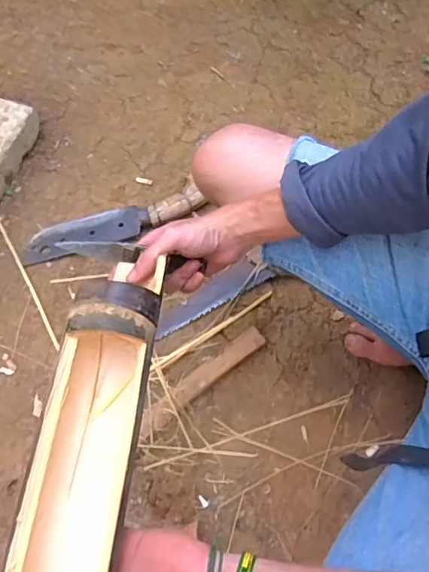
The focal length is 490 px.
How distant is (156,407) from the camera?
789mm

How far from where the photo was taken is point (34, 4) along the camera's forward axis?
1.199 m

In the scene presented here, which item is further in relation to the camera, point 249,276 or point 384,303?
point 249,276

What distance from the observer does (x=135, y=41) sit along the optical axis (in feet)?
3.625

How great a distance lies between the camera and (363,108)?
3.092 feet

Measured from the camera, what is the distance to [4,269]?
0.943m

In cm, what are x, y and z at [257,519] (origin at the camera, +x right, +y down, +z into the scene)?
(6.8, 31.6, 73.5)

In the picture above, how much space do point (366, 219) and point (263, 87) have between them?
64.8 cm

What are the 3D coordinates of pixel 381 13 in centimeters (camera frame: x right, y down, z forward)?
(38.4, -63.2, 101.1)

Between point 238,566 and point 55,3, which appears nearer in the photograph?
point 238,566

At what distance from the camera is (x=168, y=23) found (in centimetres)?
111.8

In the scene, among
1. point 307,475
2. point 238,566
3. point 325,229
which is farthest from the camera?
point 307,475

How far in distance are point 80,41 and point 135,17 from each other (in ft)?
0.453

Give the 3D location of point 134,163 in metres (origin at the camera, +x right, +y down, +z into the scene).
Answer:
(-0.151, -0.250, 0.982)

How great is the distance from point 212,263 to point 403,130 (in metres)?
0.258

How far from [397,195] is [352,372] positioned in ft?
1.326

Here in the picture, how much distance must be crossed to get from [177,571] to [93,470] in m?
0.104

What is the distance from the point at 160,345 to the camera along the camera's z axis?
0.837m

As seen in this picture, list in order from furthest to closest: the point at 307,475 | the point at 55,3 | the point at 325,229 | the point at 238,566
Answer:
1. the point at 55,3
2. the point at 307,475
3. the point at 325,229
4. the point at 238,566

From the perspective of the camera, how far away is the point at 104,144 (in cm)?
102.0

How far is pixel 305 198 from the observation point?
1.559ft

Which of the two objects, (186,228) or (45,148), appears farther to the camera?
(45,148)

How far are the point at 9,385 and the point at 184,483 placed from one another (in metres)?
0.322
